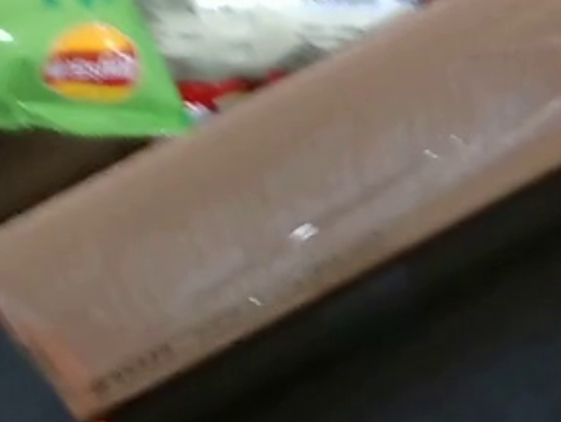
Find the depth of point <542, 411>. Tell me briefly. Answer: Estimated at 483 mm.
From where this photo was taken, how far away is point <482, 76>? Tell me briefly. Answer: Roughly 456 mm.
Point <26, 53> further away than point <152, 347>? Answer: No
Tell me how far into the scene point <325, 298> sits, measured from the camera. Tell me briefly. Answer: I'd say 528 mm.
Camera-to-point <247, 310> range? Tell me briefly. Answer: Approximately 500 mm.
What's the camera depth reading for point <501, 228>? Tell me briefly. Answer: Somewhere near 535 mm.
